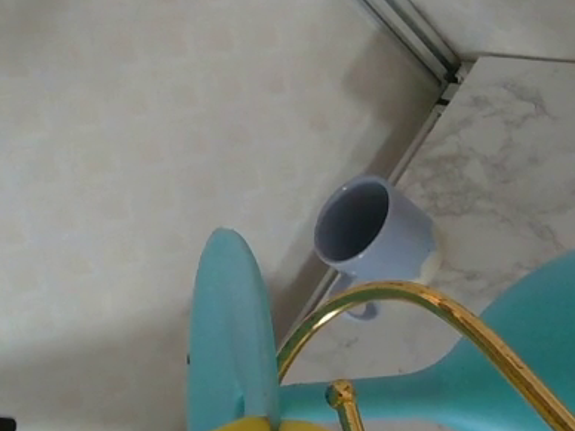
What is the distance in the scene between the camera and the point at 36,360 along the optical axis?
580 mm

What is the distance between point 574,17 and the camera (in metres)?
0.494

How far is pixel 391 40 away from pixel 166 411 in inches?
20.01

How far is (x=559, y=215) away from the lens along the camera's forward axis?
1.587 ft

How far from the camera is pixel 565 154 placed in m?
0.508

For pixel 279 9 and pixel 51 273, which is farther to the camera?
pixel 279 9

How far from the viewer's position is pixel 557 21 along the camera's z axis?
51.3cm

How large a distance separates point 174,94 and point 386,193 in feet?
0.758

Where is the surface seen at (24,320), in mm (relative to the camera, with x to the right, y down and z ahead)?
(-259, 104, 563)

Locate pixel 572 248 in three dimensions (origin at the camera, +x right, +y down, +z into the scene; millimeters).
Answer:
(223, 26, 461)

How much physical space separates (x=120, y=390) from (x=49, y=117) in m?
0.307

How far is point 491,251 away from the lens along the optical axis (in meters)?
0.513

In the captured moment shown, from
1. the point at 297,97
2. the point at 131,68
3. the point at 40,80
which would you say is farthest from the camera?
the point at 297,97

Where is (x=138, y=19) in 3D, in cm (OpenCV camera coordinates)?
(-13.9, -18.2, 54.0)

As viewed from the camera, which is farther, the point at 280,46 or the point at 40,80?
the point at 280,46

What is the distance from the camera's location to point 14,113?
0.507 metres

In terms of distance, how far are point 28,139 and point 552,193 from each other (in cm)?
46.0

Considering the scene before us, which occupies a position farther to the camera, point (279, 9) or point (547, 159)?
point (279, 9)

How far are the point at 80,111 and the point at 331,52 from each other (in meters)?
0.280

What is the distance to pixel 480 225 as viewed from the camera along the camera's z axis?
53.6 cm

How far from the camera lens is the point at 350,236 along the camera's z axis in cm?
55.3

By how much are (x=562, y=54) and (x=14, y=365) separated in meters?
0.611

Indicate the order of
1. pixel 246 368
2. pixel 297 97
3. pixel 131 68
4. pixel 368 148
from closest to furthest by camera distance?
1. pixel 246 368
2. pixel 131 68
3. pixel 297 97
4. pixel 368 148
